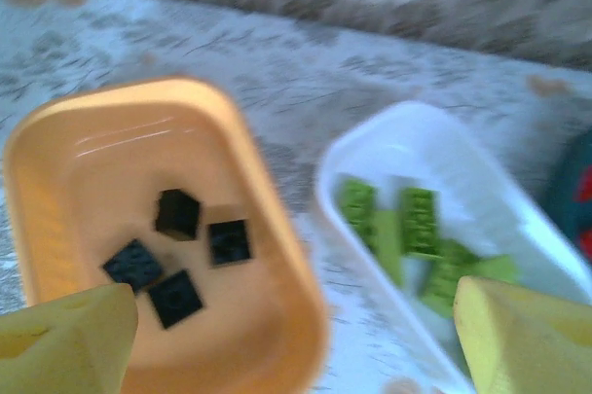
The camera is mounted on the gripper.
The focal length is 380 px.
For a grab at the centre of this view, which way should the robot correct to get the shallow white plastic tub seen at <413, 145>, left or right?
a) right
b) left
a
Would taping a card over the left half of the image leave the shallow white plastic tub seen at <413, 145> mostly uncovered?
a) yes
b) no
a
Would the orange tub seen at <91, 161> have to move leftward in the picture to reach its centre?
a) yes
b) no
b
